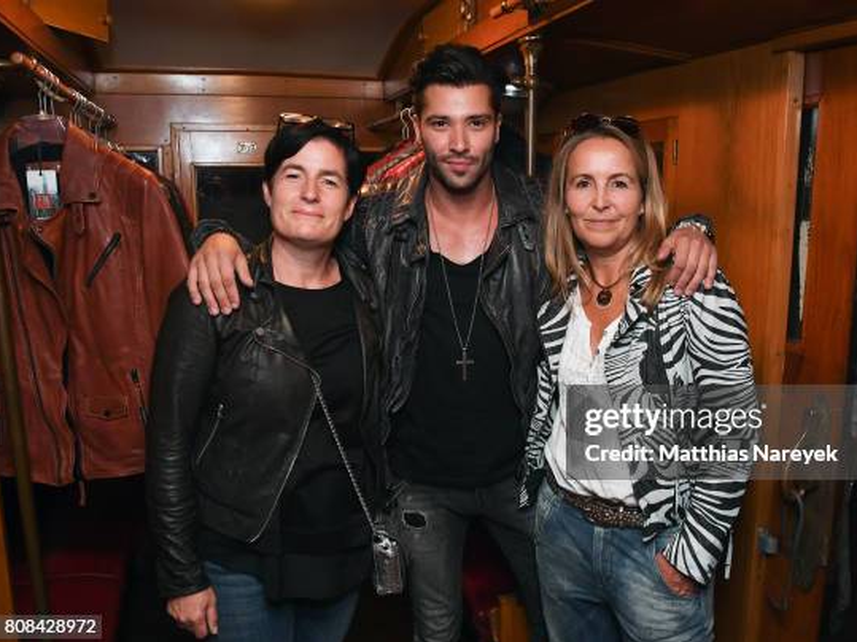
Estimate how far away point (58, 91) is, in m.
2.103
